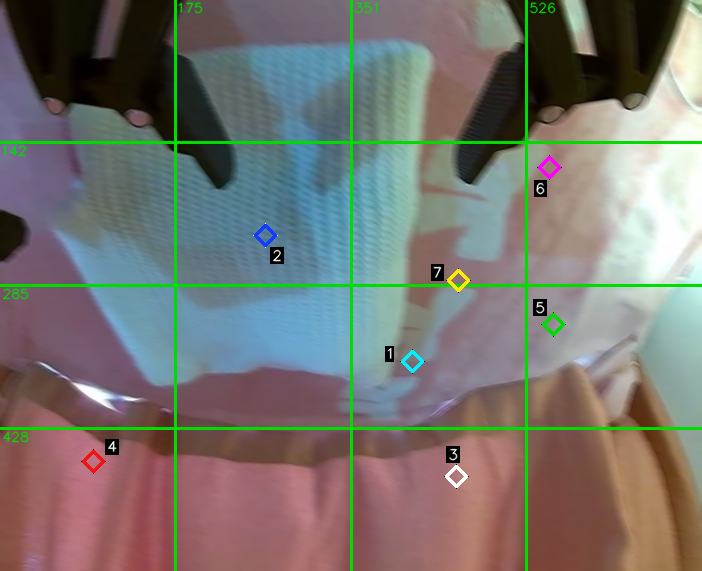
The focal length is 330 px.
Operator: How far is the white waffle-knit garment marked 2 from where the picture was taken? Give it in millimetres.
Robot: Maybe 169 millimetres.
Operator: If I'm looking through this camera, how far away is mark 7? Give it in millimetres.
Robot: 292 millimetres from the camera.
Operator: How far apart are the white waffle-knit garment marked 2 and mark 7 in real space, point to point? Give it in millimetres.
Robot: Looks like 191 millimetres.
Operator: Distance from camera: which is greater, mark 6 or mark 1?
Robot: Mark 1 is farther.
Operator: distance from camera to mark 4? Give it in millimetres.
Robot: I'd estimate 304 millimetres.
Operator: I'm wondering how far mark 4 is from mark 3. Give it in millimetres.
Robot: Estimated: 492 millimetres.
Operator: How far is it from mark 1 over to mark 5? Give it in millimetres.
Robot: About 183 millimetres, straight-line.
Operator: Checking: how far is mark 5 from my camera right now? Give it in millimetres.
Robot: About 347 millimetres from the camera.
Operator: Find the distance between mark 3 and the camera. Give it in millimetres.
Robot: Roughly 336 millimetres from the viewpoint.
